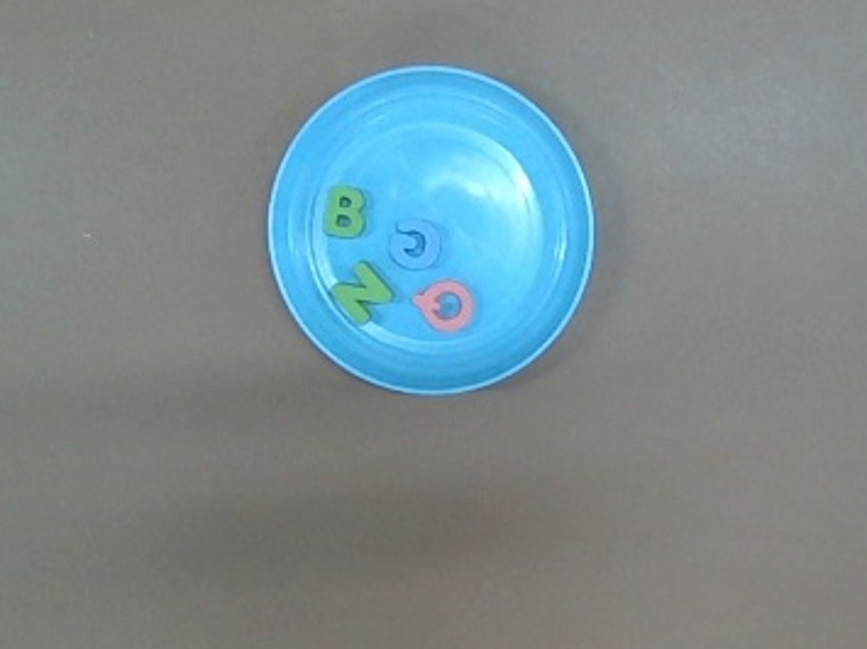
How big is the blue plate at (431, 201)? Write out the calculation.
Real size ≈ 19.9 cm
Edges: (431, 67), (431, 394)
Size in pixels = 394 - 67 = 327 px
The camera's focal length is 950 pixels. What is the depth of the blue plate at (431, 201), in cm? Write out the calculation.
Depth = focal length * real size / size in pixels = 950 * 19.9 / 327 = 57.8 cm
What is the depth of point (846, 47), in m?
0.58
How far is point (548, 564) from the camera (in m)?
0.62
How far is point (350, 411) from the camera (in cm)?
61.5
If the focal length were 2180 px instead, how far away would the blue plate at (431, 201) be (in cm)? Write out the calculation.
Depth = focal length * real size / size in pixels = 2180 * 19.9 / 327 = 132.7 cm
